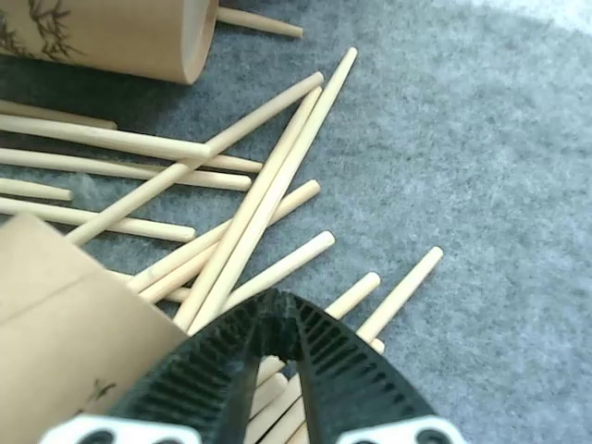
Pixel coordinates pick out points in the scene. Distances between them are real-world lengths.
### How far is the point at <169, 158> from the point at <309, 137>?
around 5.3 cm

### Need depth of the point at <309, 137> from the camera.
around 15.9 cm

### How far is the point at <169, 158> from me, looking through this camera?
around 15.8 cm

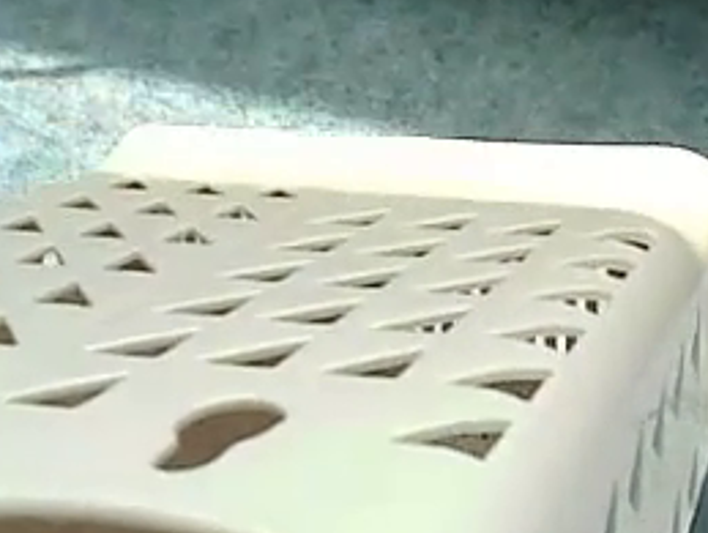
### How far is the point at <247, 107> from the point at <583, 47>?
around 9.2 cm

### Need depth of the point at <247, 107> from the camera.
around 35.1 cm

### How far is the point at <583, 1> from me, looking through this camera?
around 34.8 cm

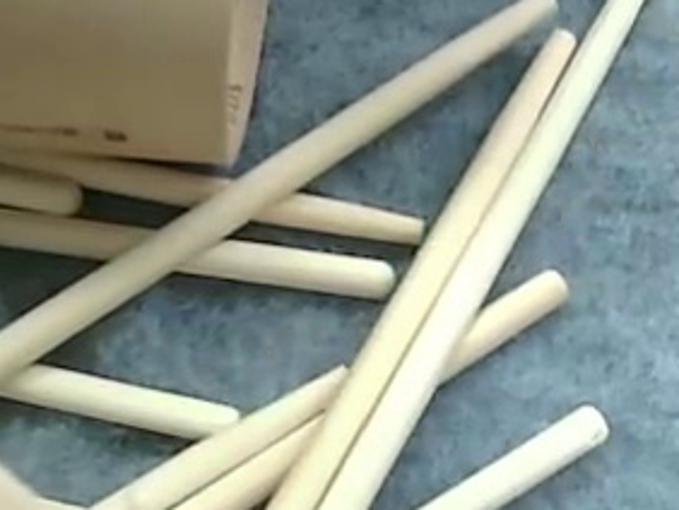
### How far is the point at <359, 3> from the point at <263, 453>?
around 7.5 cm

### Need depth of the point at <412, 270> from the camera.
around 15.4 cm

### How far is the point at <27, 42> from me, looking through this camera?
around 13.0 cm

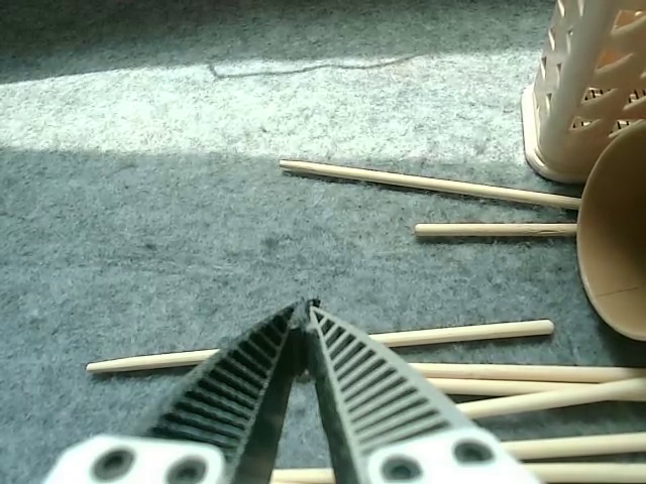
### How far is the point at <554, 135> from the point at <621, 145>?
around 3.4 cm

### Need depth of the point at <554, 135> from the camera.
around 20.5 cm

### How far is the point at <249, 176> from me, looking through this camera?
around 24.9 cm

